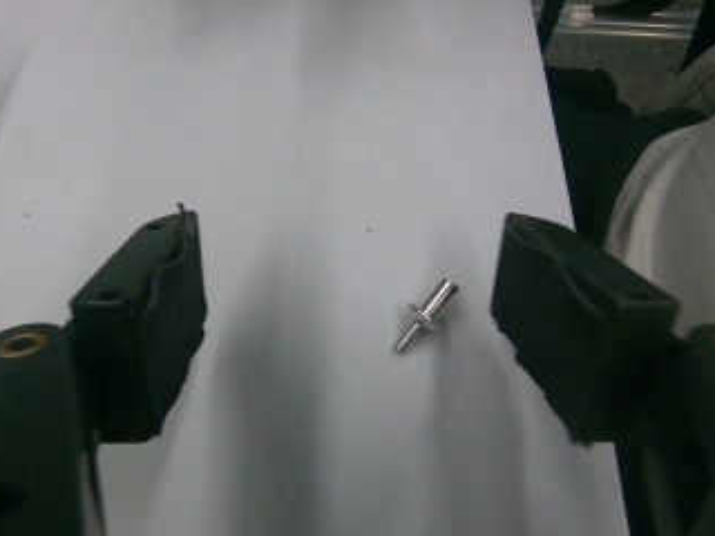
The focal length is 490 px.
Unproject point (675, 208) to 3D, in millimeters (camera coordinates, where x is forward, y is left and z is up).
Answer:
(191, -119, 22)

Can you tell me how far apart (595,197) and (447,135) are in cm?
11.7

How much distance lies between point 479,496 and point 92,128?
0.14 m

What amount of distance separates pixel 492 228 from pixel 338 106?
0.196 ft

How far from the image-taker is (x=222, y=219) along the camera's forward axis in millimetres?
127

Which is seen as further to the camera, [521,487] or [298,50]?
[298,50]

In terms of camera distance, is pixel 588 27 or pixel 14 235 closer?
pixel 14 235

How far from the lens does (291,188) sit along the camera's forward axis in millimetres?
133

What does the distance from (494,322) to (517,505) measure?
0.128 feet

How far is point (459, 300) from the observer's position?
4.71 inches

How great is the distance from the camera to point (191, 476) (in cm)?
9.8

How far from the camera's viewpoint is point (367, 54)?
159 millimetres

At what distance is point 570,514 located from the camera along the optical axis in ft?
0.32

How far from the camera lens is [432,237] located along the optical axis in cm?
12.7

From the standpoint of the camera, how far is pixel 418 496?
99 mm

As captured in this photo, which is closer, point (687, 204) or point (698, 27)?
point (687, 204)

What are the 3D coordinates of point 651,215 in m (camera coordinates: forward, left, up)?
(0.200, -0.115, 0.021)

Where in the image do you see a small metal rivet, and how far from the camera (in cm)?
(425, 313), 11.5 cm
